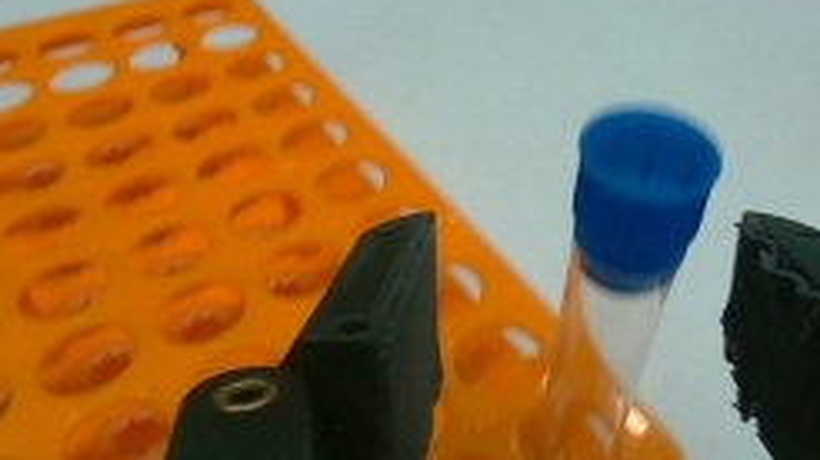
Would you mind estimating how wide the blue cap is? 1.4 cm
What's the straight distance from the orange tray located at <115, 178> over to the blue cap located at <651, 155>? 15.5 cm
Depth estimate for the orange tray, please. 18.3 cm
